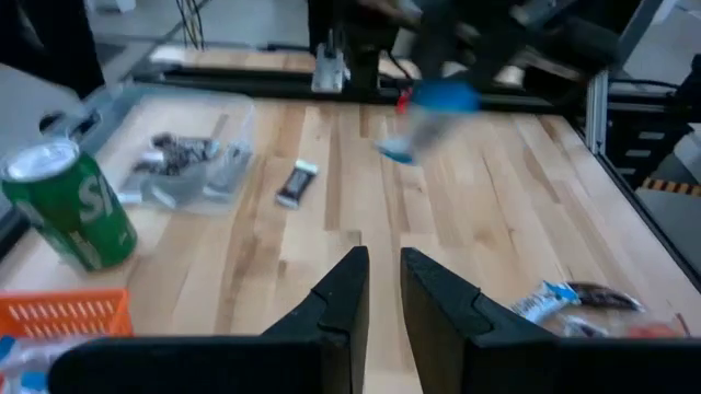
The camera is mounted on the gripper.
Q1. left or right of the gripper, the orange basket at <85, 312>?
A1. left

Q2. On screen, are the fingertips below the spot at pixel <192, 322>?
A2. no

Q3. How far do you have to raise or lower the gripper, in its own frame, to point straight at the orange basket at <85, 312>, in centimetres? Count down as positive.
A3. 12.5

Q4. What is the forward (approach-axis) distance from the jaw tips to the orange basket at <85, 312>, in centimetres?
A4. 13.6

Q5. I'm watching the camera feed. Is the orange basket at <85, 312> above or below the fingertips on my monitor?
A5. below

